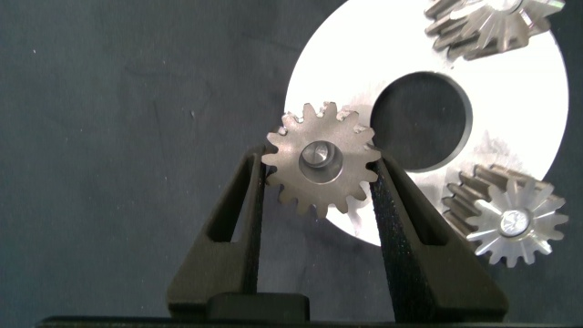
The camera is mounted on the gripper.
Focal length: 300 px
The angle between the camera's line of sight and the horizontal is 79°.
